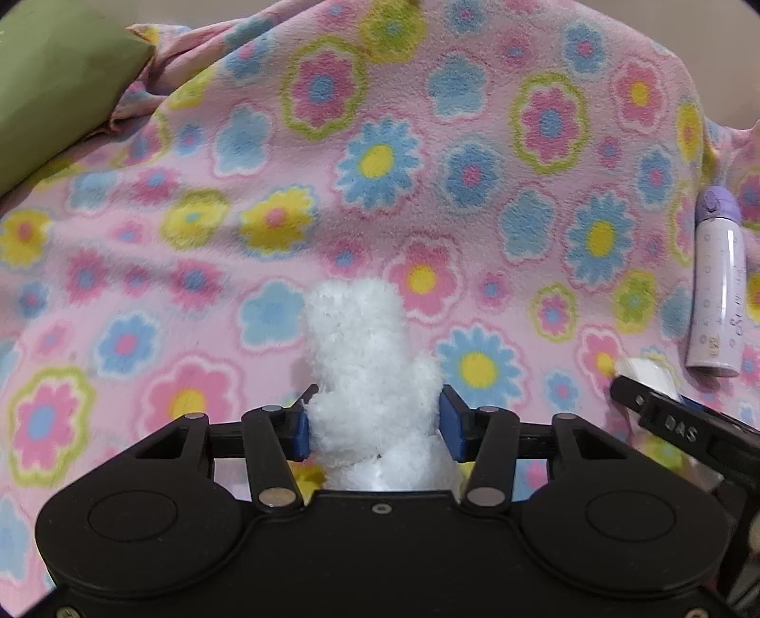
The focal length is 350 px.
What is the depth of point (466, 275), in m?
0.265
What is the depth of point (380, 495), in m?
0.062
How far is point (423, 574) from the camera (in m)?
0.042
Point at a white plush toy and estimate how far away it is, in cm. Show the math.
Pixel: (368, 362)
Edges: (318, 392), (441, 379)
Apparent span = √((441 - 318)² + (392 - 379)²) = 124 px
Physical span ≈ 5.1 cm
Depth = focal length × physical span / apparent span = 350 × 5.1 / 124 = 14.4 cm
